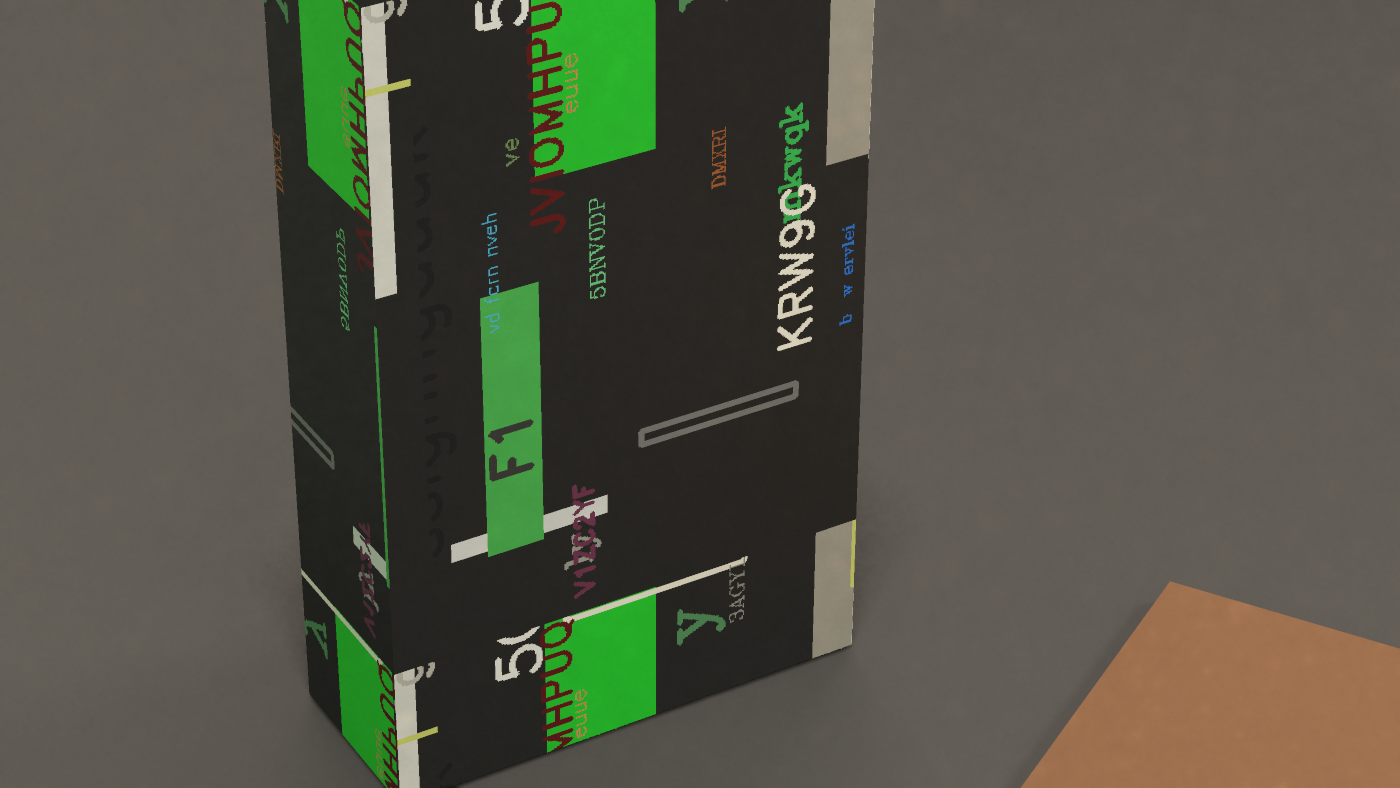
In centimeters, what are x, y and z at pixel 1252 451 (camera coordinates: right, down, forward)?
(11.2, 1.2, 72.3)

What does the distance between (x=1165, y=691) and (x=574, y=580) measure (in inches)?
4.41

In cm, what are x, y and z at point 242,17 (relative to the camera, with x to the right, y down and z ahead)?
(-11.4, -9.4, 88.7)

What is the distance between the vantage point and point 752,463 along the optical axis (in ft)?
2.066

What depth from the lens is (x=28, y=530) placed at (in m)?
0.696

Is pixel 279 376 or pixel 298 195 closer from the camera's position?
pixel 298 195

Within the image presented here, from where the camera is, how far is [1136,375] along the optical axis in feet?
2.452

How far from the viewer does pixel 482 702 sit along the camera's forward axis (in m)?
0.623

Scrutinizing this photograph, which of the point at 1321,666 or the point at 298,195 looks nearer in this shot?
the point at 298,195

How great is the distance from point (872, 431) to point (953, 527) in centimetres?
3.7

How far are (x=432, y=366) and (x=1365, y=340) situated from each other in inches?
10.12

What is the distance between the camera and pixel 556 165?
1.888 feet

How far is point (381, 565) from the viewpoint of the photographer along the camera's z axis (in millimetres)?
600

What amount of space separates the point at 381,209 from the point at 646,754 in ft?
0.418

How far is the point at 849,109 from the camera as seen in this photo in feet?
1.977

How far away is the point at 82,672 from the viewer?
2.157ft

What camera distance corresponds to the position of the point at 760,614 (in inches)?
25.53

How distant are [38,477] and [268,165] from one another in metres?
0.134

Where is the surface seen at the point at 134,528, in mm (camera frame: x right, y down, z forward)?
(-111, 26, 697)

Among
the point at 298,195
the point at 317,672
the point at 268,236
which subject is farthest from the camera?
the point at 268,236

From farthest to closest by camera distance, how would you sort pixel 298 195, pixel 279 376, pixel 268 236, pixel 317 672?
pixel 268 236 > pixel 279 376 > pixel 317 672 > pixel 298 195

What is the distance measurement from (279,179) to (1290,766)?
20.5 cm
